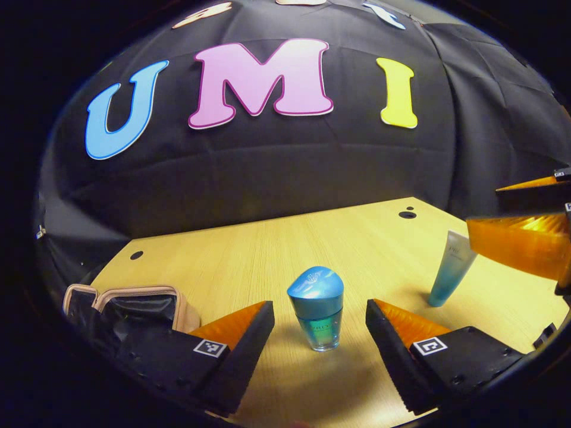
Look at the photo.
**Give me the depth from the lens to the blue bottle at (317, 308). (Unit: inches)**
Its depth is about 3.9 inches.

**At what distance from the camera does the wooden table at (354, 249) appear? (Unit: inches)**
I'd estimate 14.4 inches.

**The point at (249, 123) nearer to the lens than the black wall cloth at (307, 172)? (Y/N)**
Y

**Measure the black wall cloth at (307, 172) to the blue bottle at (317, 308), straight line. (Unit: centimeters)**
About 44.2 centimeters, straight-line.

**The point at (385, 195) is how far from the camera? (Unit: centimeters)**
I'd estimate 56.1 centimeters.

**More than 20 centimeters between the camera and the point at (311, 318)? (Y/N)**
N

